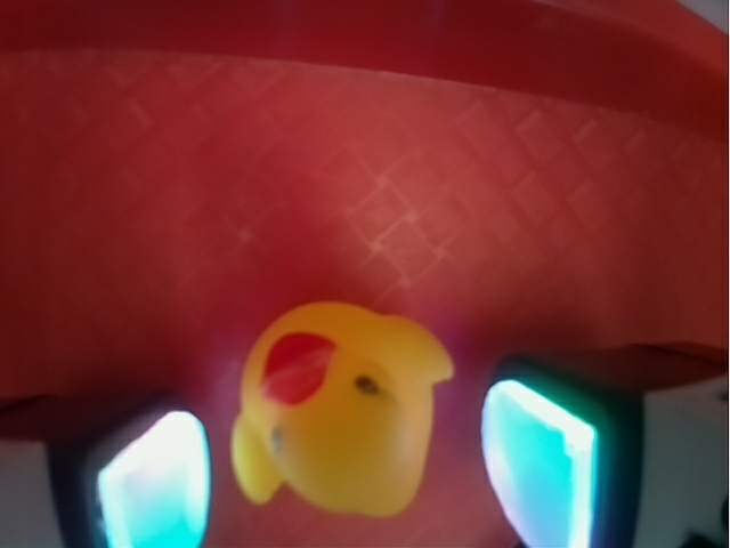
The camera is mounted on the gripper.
depth of the point at 316,46
Give it in m. No need to be exact. Leave out the unit. 0.06
What's the distance to the point at 285,180 from the camera position? Give it in m. No need to be exact. Leave out the unit. 0.07
How far does the point at 204,499 lie from the point of view of this shot? Give it in m. No need to be exact. Leave out the unit. 0.07
